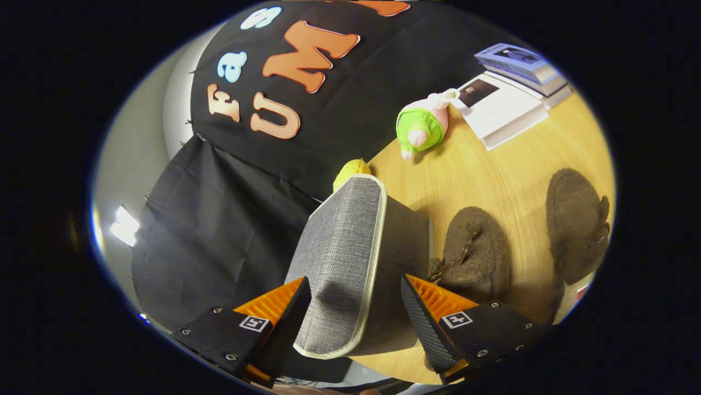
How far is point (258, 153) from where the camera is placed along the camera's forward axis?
96.0 centimetres

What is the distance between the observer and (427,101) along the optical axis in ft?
0.999

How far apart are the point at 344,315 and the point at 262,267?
0.975 meters

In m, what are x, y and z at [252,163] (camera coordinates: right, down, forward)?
(-0.702, -0.326, 1.059)

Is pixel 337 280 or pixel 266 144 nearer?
pixel 337 280

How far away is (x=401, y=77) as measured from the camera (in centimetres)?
44.5

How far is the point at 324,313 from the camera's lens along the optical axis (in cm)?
13.1

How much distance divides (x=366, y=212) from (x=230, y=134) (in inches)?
45.26

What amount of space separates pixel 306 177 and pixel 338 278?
0.998 metres

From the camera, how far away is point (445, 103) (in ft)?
0.881

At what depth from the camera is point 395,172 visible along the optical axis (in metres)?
0.509

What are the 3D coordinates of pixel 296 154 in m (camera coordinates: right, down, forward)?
(-0.324, -0.315, 0.910)

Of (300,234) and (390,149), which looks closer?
(390,149)

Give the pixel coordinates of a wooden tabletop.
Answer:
(493, 181)

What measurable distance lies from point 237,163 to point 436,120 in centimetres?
119.3

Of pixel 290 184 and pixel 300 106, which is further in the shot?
pixel 290 184

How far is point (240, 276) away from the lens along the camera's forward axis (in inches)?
32.08

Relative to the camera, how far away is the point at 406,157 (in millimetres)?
406

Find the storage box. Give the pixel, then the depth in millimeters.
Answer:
(402,247), 211 millimeters
